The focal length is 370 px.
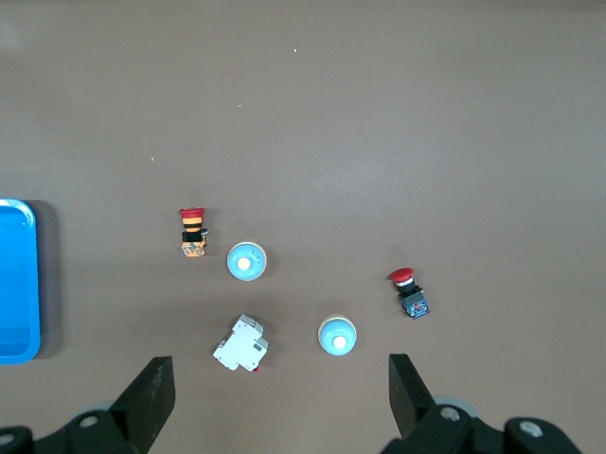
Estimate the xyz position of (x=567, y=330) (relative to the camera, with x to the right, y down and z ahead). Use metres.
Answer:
(0.456, 0.178, 0.630)

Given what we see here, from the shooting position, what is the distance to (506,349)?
0.631 metres

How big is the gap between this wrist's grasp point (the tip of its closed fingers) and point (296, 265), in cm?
45.1

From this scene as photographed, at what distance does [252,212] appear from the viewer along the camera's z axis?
60.7cm

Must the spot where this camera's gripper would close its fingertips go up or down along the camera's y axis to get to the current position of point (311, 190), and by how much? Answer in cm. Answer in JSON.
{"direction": "up", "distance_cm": 12.3}

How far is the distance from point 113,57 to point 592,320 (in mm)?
920

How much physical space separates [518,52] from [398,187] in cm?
30.1

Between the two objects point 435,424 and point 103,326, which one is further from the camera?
point 103,326

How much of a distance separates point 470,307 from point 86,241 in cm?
65.5

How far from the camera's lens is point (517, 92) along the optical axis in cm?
60.6

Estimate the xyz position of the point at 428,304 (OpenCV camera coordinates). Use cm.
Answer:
(21.0, 12.9, 62.3)

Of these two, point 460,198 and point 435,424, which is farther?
point 460,198

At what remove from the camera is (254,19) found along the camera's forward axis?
590 millimetres

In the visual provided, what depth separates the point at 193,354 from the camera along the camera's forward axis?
2.026ft

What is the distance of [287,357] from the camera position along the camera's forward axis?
62.3cm

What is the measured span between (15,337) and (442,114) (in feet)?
2.627

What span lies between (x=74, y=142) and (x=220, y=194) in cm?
25.2

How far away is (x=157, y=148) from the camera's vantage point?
597mm

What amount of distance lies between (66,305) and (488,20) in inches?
33.27

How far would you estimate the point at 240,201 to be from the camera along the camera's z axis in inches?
23.85

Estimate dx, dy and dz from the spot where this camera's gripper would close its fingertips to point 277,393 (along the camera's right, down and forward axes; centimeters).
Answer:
(-3.6, 22.4, 46.2)

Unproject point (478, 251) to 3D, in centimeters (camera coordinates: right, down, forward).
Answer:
(29.5, 3.8, 62.0)

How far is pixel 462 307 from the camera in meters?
0.625

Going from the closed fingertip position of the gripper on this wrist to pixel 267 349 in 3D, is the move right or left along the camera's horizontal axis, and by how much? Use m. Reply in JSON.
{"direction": "left", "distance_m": 0.053}
